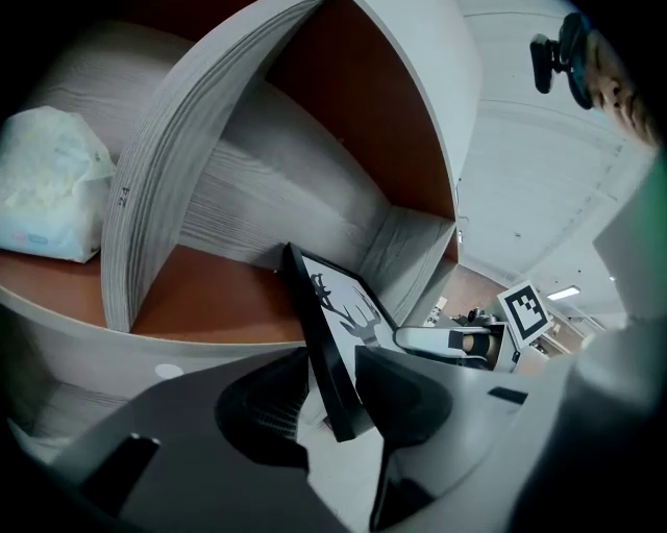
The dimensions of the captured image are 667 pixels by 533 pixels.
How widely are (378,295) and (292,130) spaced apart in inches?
11.36

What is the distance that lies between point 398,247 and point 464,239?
3877mm

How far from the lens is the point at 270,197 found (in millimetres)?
172

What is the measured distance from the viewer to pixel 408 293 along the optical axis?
251mm

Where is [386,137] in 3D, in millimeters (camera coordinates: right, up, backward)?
(57, 142, -139)

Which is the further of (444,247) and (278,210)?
(444,247)

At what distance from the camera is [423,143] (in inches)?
4.64

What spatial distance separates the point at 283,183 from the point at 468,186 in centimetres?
257.9

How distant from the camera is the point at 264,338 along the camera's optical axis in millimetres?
92

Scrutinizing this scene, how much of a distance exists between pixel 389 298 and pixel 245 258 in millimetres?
239

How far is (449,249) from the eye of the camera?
350 mm

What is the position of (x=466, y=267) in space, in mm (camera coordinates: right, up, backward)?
(3480, 5, -3415)

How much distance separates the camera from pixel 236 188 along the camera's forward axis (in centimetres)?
14.5

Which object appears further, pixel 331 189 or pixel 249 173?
pixel 331 189

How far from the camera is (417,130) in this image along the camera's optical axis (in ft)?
0.352

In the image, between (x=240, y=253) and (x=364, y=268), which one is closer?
(x=240, y=253)

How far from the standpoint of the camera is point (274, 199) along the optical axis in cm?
17.5

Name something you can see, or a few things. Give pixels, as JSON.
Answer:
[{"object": "white packet", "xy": [51, 187]}]
